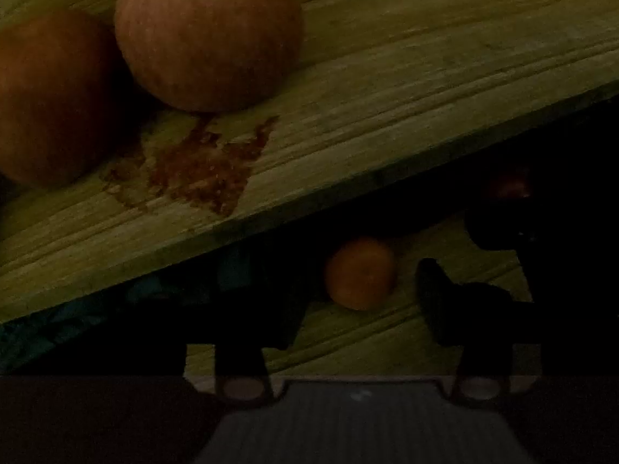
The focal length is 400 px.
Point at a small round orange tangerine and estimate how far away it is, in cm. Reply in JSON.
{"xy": [359, 273], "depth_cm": 14.8}
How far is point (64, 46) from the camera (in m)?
0.100
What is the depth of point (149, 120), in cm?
14.1
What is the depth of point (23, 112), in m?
0.094
